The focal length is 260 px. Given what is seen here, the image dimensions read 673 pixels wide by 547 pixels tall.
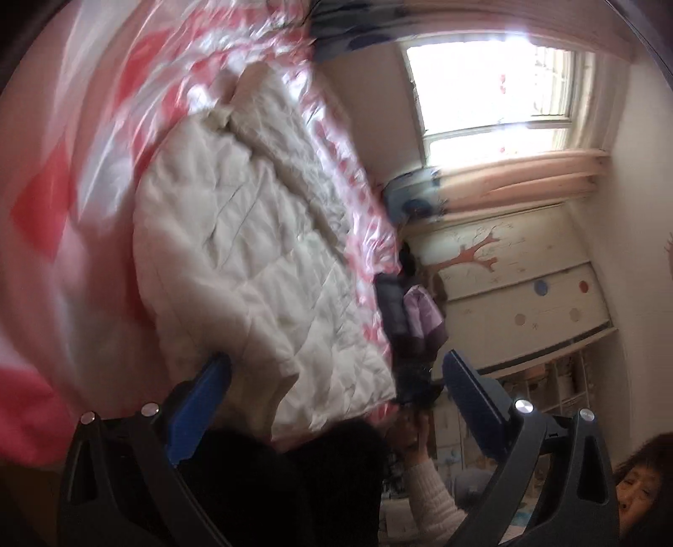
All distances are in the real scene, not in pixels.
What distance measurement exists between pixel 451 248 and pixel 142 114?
1992 millimetres

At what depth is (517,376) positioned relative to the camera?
1457mm

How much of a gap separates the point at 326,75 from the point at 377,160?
0.602 m

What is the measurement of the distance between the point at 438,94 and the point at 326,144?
2.893 feet

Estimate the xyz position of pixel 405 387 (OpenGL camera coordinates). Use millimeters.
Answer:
(165, -252, -567)

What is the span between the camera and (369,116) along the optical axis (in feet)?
3.647

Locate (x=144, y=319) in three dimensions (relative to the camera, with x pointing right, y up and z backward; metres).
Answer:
(-0.124, -0.024, -0.134)

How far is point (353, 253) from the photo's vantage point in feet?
2.754

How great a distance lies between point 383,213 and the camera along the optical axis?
1.439 meters

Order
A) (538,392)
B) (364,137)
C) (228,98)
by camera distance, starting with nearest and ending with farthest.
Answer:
(228,98)
(364,137)
(538,392)

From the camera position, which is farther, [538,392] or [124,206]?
[538,392]

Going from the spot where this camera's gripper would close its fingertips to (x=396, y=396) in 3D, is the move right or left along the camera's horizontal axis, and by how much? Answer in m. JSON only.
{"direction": "right", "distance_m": 0.138}

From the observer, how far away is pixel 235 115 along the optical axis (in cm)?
27.1

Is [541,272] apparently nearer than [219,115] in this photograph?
No

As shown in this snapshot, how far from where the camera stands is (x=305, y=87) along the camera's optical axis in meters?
0.666

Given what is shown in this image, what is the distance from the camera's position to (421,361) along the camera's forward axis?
0.948m

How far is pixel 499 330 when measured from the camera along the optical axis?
1552 millimetres

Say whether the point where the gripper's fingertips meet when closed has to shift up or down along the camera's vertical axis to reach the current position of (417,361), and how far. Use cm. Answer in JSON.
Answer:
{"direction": "down", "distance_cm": 27.7}

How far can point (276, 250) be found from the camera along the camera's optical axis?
0.976 feet

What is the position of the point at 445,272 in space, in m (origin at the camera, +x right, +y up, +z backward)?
(0.804, 0.063, -1.804)

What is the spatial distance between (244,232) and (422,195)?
1.461 meters

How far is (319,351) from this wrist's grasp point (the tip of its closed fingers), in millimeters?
173

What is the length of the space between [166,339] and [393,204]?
153.5cm

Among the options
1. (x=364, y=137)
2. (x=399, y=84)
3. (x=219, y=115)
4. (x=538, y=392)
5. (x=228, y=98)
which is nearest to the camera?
(x=219, y=115)

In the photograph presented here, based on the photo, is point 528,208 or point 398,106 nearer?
point 398,106

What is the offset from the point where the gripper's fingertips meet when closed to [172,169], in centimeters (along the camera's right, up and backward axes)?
(-12.4, 12.0, -2.5)

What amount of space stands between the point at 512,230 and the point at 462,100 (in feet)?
3.639
